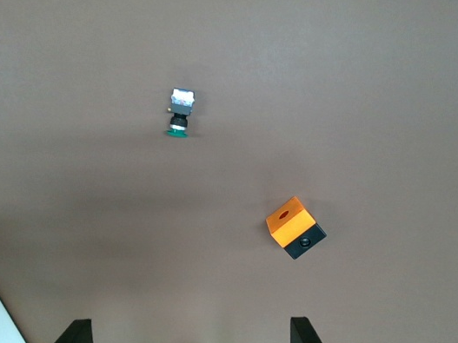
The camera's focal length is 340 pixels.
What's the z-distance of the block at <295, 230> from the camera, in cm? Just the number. 56
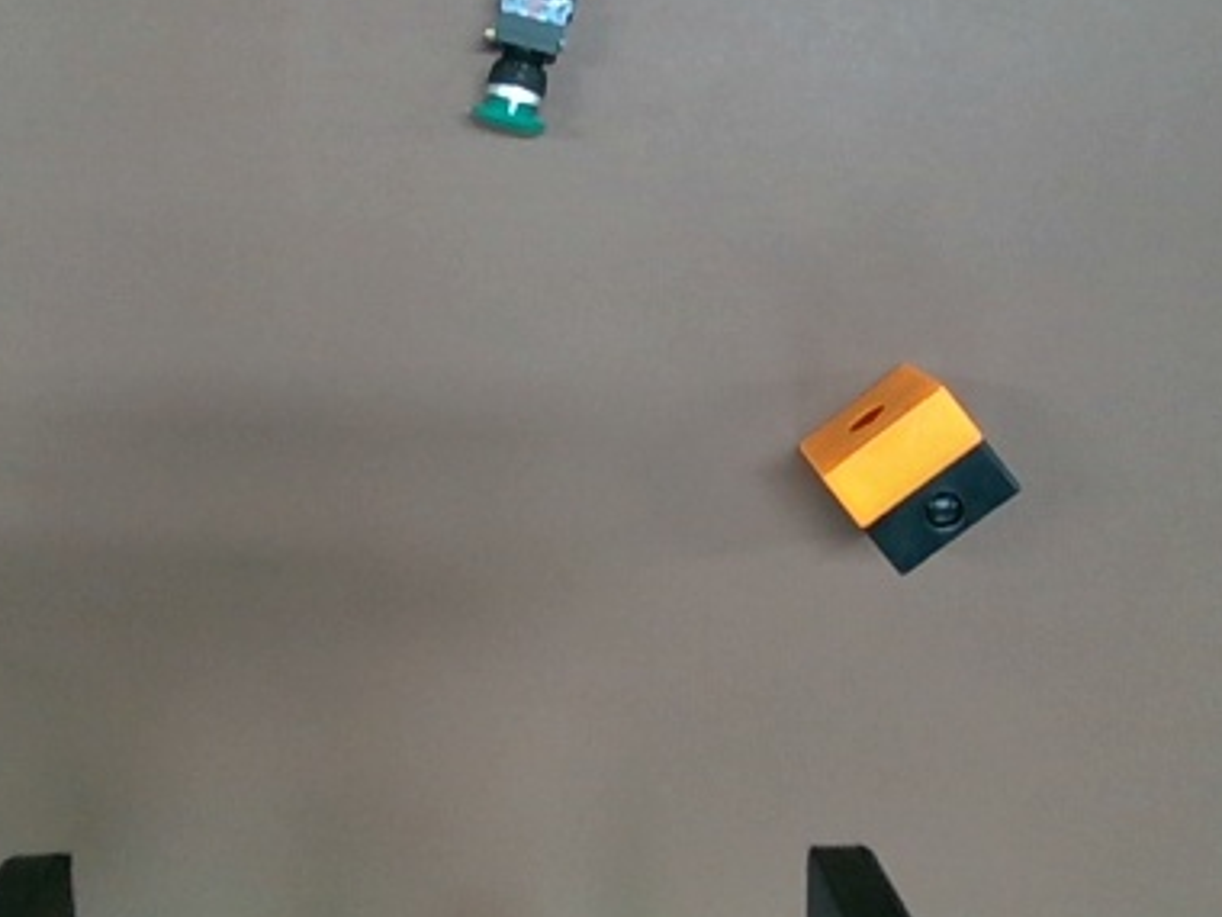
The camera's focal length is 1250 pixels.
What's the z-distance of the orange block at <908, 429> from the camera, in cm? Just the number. 59
